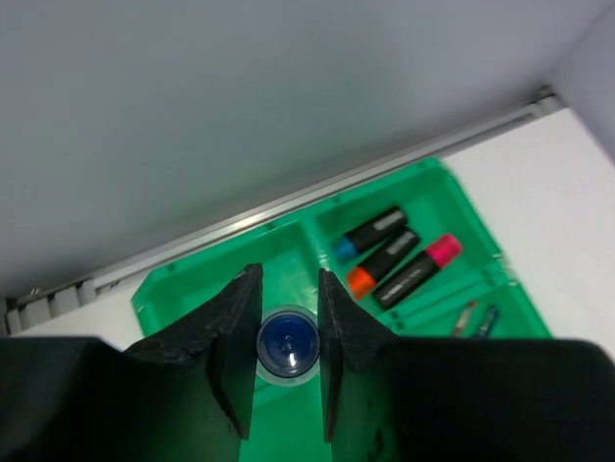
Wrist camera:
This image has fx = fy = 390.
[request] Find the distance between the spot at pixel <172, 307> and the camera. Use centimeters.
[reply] Looks like 37.3 centimeters.
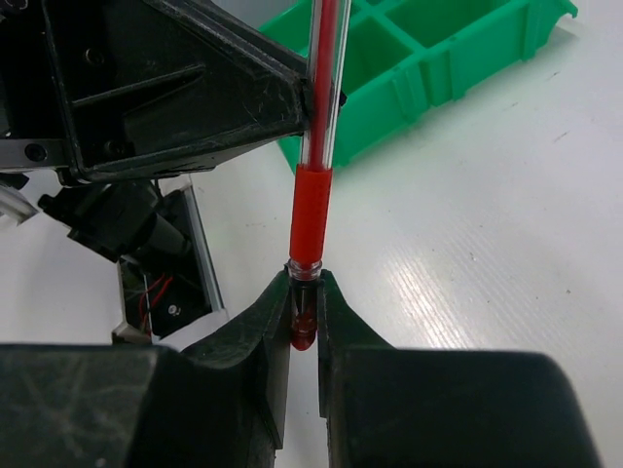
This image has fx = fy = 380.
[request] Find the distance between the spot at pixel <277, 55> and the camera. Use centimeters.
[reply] Looks like 10.6 centimeters.
